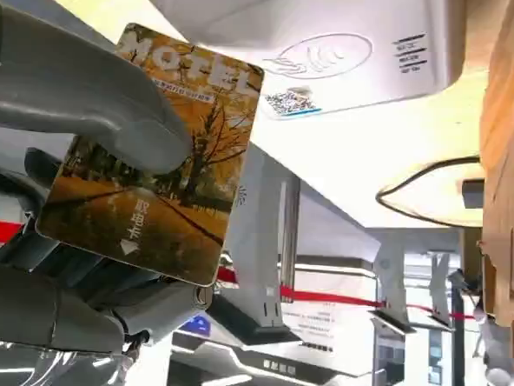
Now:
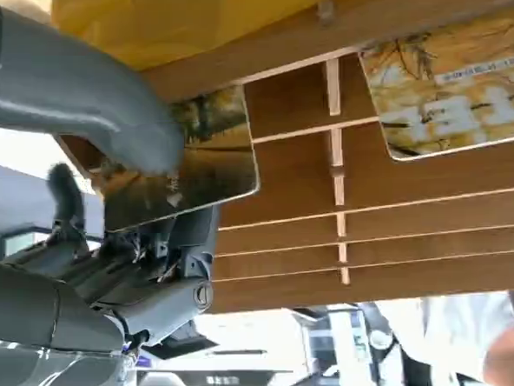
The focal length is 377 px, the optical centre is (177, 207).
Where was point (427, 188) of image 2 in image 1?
out of view
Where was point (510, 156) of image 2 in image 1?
out of view
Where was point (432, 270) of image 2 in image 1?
out of view
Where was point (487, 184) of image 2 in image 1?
out of view
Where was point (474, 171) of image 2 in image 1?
out of view
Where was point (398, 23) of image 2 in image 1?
out of view
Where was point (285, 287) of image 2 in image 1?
out of view
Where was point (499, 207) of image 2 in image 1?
out of view
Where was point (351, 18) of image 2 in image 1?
out of view
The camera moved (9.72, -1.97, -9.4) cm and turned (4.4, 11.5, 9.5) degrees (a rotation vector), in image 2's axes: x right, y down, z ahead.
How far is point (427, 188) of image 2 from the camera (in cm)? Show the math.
Same point in image 1: out of view, so can't triangulate
Estimated depth ≈ 15.1 cm
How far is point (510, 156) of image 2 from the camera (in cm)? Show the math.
Same point in image 1: out of view, so can't triangulate
Estimated depth ≈ 14.5 cm
